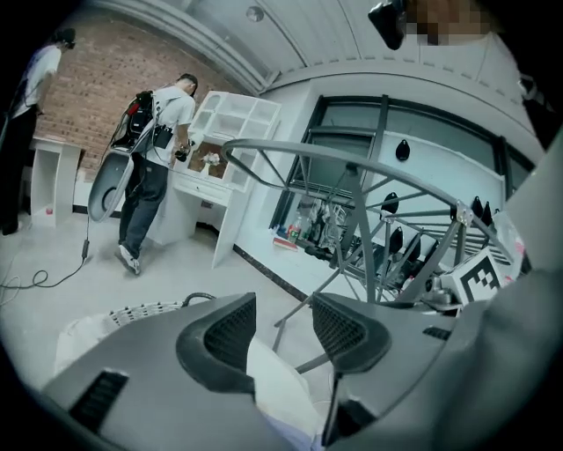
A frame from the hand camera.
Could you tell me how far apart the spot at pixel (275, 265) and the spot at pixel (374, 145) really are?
Roughly 63.5 inches.
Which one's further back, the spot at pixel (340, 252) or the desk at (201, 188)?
The desk at (201, 188).
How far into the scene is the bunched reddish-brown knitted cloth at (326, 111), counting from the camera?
There isn't a bunched reddish-brown knitted cloth in this view.
